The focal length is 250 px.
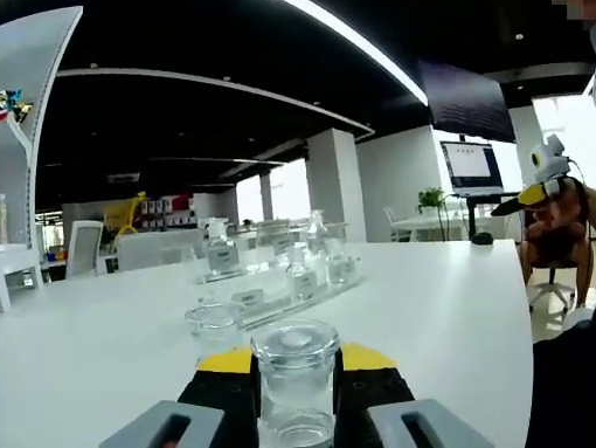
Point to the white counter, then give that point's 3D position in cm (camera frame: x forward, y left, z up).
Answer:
(439, 304), at (30.2, -20.6, -11.6)

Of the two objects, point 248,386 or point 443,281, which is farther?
point 443,281

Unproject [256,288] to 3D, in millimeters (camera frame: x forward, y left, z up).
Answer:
(349, 60, -94)

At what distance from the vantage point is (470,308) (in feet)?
0.858

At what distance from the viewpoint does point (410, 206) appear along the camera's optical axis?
492.5 centimetres

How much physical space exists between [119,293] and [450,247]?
1010 mm

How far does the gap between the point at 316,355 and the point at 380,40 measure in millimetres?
3321

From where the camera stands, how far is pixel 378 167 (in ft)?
17.795

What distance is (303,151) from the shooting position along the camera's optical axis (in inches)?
237.06

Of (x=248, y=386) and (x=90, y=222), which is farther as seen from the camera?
(x=90, y=222)

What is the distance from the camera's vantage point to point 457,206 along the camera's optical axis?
4.172 meters

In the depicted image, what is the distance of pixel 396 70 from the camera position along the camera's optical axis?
248.6 cm

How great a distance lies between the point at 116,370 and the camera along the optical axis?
0.180 metres

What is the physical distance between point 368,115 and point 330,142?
0.968 meters

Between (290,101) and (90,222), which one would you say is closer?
(90,222)

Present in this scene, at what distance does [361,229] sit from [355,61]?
10.523 feet

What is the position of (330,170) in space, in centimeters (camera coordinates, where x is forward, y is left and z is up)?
(474.9, -63.1, 105.4)

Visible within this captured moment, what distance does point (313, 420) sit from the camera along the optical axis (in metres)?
0.086

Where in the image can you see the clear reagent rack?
[285, 293]
